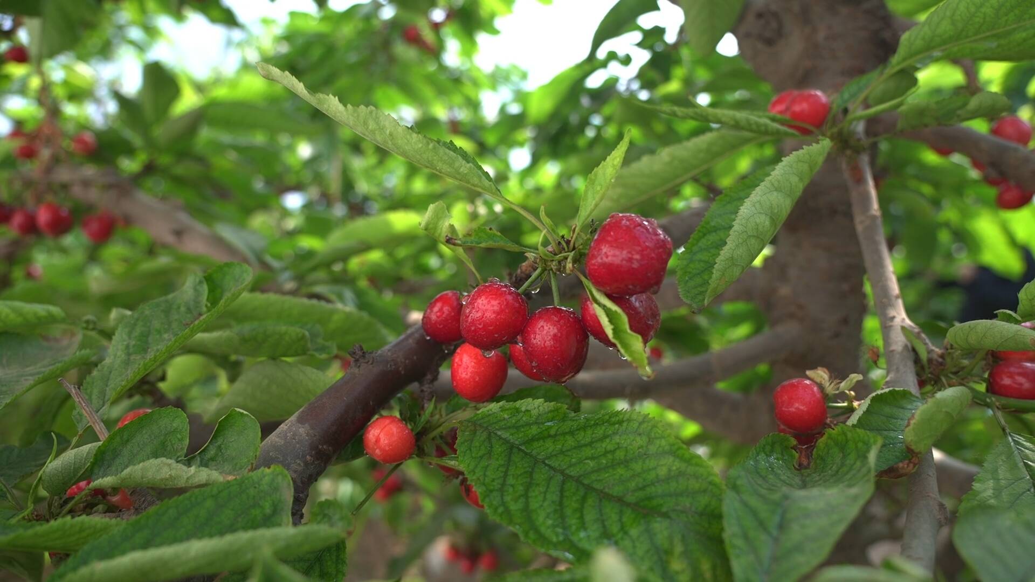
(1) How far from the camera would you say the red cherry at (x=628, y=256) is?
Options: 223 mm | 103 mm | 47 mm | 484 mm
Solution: 223 mm
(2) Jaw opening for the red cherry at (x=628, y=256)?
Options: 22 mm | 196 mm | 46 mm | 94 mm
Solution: 22 mm
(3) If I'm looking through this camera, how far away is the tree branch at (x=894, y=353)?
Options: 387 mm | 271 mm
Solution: 271 mm
